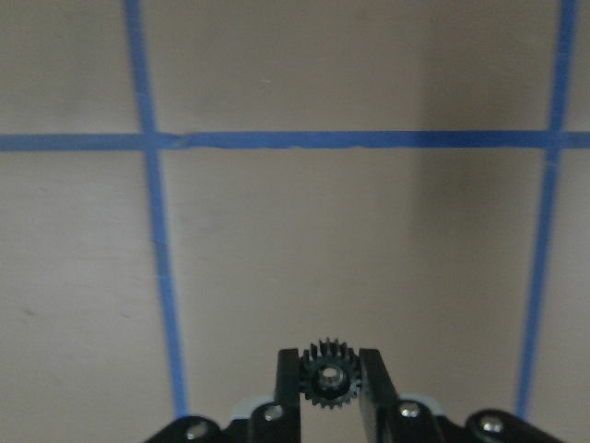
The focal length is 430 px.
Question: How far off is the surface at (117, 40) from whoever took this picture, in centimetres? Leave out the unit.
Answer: 22.8

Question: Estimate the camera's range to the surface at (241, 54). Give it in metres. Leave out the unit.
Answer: 0.226

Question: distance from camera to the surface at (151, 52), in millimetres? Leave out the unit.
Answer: 228

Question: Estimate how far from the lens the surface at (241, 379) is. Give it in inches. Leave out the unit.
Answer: 10.5

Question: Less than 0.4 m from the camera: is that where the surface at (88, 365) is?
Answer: yes

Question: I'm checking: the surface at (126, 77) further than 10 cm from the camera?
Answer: yes

